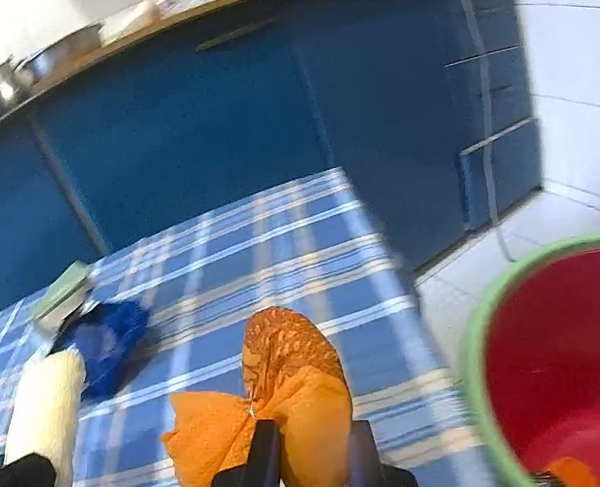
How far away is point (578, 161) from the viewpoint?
1165mm

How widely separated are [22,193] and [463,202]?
1.051 meters

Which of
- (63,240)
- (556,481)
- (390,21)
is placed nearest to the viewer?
(556,481)

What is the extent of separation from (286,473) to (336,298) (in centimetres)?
19.2

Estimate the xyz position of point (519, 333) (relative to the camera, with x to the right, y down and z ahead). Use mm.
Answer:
(168, 64, 299)

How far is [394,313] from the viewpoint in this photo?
262mm

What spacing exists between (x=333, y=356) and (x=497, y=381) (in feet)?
0.720

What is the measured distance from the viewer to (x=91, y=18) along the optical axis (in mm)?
984

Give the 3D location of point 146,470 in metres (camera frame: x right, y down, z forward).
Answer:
(-0.091, 0.128, 0.218)

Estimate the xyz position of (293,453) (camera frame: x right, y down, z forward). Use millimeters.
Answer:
(-2, 55, 106)

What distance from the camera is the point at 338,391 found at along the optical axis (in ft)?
0.373

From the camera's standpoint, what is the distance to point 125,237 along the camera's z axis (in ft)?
2.375

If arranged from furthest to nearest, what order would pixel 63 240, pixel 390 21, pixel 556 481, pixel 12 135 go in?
pixel 390 21 → pixel 63 240 → pixel 12 135 → pixel 556 481

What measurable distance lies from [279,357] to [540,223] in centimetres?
130.3

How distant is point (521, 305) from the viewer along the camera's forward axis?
29.0 cm

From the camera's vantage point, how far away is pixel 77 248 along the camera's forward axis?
0.684 meters

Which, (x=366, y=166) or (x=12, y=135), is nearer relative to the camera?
(x=12, y=135)

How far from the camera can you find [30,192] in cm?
61.6

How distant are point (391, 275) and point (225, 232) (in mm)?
208

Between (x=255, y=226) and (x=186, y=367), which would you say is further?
(x=255, y=226)

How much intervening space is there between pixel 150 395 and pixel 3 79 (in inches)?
38.78

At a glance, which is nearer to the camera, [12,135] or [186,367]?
[186,367]

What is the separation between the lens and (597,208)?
45.95 inches
